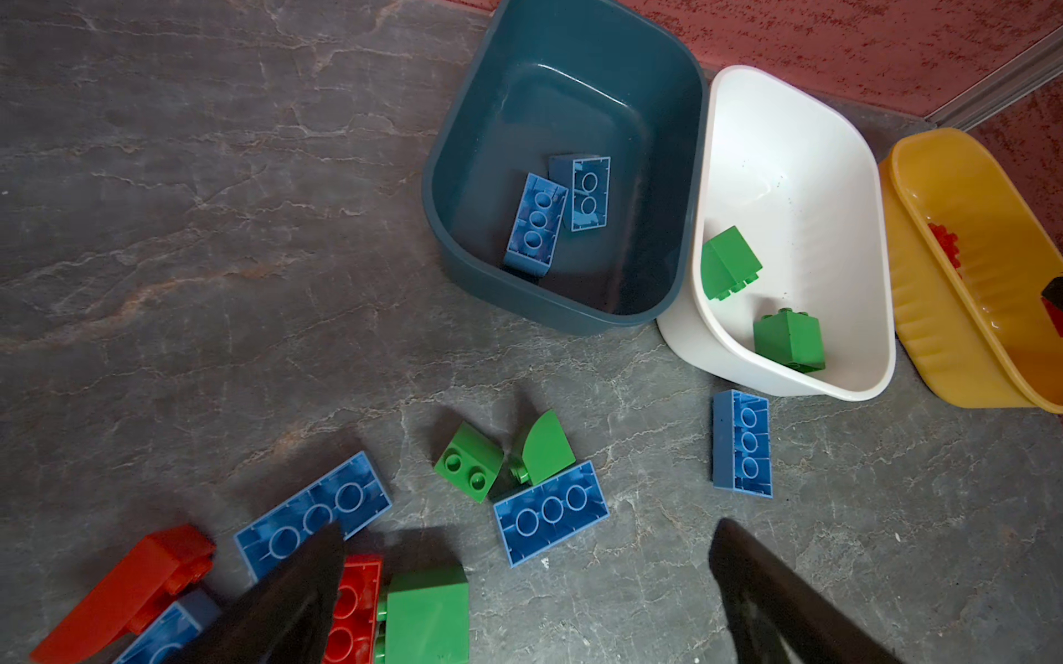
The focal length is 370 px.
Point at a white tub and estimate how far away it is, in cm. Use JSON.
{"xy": [791, 171], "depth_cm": 36.6}
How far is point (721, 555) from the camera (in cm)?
9.0
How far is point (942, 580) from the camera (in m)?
0.297
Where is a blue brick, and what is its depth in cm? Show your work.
Location: (558, 508)
Opposite edges: (501, 536), (600, 489)
Apparent size = sqrt((600 - 501)**2 + (536 - 489)**2) = 110 px
Real size ~ 6.5 cm
Distance from the camera = focal length * real size / apparent size = 370 * 6.5 / 110 = 21.9 cm
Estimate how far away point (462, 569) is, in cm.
21.2
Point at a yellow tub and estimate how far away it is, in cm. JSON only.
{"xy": [950, 310], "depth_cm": 31.1}
